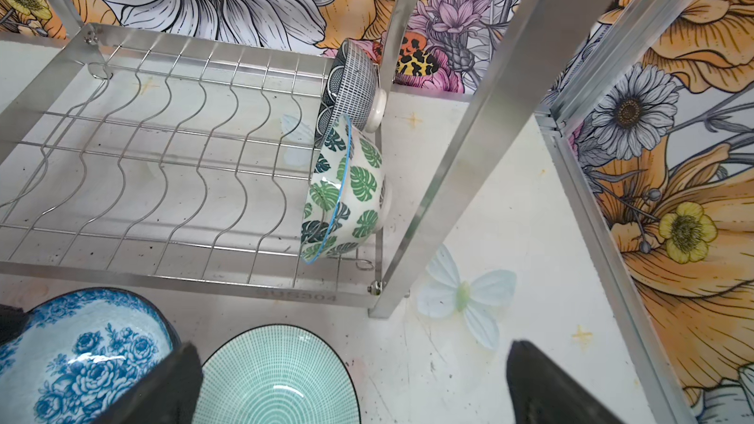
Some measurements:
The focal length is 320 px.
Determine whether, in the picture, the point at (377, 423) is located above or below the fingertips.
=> The point at (377, 423) appears below the fingertips in the picture.
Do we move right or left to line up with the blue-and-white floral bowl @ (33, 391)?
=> It's left for the blue-and-white floral bowl @ (33, 391).
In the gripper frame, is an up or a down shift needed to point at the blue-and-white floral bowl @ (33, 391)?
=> The gripper should go down.
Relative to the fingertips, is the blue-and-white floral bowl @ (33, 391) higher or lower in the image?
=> The blue-and-white floral bowl @ (33, 391) is lower in the image.
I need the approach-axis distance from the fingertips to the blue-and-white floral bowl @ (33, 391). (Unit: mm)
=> Approx. 72 mm.
